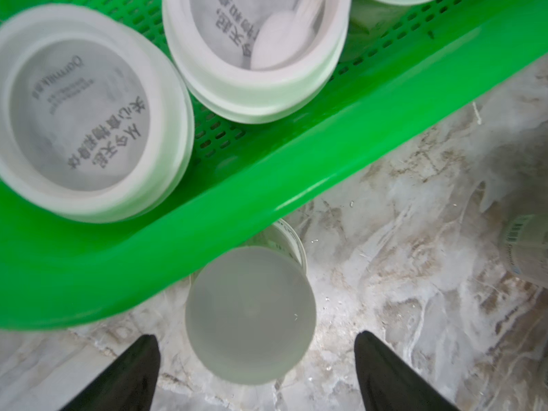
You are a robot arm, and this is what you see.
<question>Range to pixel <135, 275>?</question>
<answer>64 millimeters</answer>
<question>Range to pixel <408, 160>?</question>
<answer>175 millimeters</answer>
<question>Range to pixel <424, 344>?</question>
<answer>174 millimeters</answer>
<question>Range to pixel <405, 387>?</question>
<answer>66 millimeters</answer>
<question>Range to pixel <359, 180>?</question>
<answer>171 millimeters</answer>
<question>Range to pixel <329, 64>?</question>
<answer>91 millimeters</answer>
